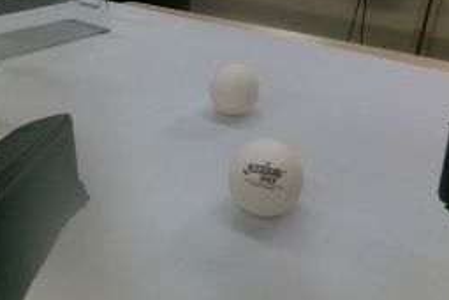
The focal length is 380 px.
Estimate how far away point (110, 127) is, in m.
0.288
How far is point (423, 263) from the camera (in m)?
0.179
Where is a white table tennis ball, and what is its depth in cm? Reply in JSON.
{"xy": [266, 172], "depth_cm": 18.5}
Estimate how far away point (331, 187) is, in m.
0.227
